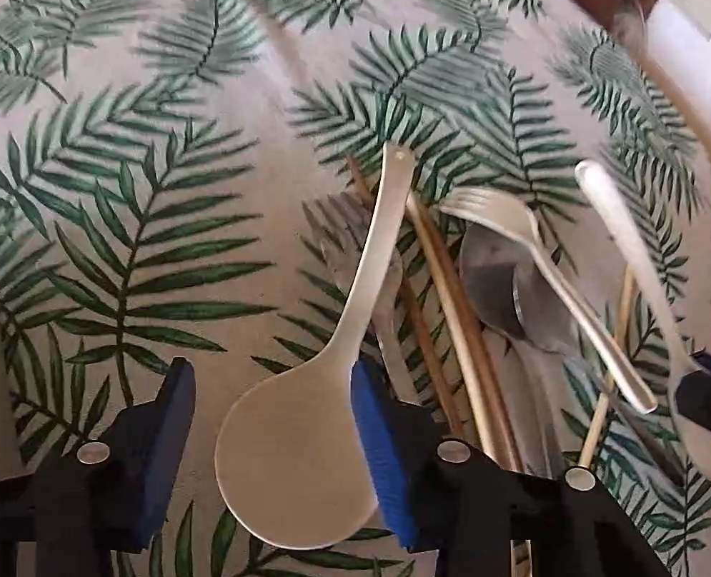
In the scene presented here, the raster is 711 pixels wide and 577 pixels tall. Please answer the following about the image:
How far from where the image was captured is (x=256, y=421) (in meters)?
0.13

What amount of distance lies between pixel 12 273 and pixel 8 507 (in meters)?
0.13

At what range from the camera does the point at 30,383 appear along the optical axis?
13.0cm

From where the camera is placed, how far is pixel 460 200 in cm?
19.3

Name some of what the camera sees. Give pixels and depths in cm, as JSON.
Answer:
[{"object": "worktop", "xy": [204, 116], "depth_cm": 19.3}, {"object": "rice paddle", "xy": [297, 459], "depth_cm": 12.4}]

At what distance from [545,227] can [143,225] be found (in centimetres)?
19.0

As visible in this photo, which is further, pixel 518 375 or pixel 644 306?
pixel 644 306

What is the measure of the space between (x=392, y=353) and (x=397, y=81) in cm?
15.7

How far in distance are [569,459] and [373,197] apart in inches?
5.72

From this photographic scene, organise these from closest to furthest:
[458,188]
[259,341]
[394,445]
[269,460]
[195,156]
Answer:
[394,445], [269,460], [259,341], [195,156], [458,188]

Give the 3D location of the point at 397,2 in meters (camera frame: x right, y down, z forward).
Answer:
(0.040, -0.205, 0.270)

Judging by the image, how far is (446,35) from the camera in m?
0.26

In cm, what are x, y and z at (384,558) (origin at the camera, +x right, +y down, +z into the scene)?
(1.5, 9.6, 13.6)

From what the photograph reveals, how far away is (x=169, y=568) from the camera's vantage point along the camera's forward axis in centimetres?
11.8

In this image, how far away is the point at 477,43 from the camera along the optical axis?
26.7 cm

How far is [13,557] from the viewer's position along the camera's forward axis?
5.2cm

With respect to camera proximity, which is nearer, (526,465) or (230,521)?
(230,521)

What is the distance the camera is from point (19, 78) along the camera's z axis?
18.3 centimetres
